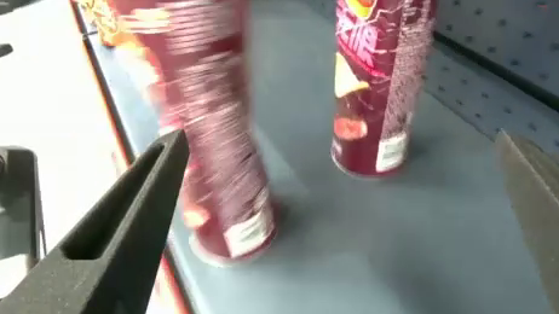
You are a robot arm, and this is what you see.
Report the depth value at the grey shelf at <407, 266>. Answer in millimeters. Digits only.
278

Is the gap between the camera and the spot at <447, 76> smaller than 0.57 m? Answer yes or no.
Yes

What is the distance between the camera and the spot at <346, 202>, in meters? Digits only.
0.322

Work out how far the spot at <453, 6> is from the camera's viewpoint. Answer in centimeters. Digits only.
36.4

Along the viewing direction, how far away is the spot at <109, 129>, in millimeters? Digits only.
415

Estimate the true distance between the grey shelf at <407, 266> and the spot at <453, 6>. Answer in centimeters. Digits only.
25.0

